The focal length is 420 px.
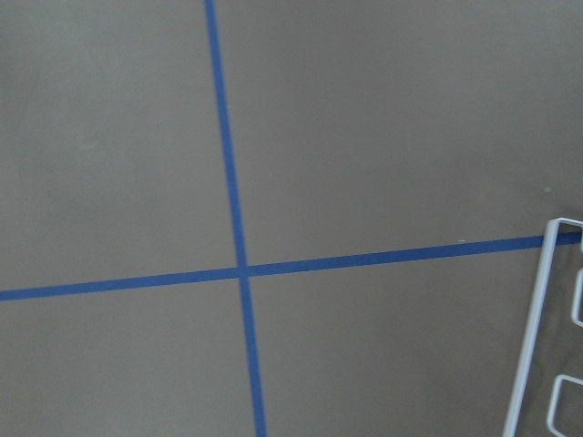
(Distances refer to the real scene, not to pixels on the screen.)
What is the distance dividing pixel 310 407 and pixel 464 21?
37.8 centimetres

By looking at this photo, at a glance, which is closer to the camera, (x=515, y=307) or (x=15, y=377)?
(x=515, y=307)

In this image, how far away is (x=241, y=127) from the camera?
0.407 m

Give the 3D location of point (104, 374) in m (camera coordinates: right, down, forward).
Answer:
(-0.181, 0.149, 0.408)

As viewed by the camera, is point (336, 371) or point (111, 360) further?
point (111, 360)

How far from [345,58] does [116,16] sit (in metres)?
0.242

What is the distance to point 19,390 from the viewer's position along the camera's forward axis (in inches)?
16.48

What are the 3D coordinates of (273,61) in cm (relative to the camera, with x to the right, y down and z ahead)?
(-1.7, -15.4, 40.8)

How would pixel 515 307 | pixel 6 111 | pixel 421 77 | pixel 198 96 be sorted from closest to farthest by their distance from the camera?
1. pixel 515 307
2. pixel 421 77
3. pixel 198 96
4. pixel 6 111

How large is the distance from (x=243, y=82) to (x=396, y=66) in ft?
0.477

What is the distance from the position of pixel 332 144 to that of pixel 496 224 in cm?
16.1

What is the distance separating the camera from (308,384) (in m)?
0.381

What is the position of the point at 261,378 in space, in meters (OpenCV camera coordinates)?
(-0.027, 0.145, 0.387)

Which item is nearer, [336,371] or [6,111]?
[336,371]

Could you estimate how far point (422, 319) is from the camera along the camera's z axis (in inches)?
14.62

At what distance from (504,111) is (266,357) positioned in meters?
0.308

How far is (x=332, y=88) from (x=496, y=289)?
0.232 meters

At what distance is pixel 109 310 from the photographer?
16.21 inches

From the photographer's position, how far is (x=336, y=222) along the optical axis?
388 millimetres

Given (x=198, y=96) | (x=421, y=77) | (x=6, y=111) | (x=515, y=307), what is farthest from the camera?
(x=6, y=111)

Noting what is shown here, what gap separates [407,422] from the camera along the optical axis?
1.203 ft

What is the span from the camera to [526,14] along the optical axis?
380 millimetres

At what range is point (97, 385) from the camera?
40.8 cm
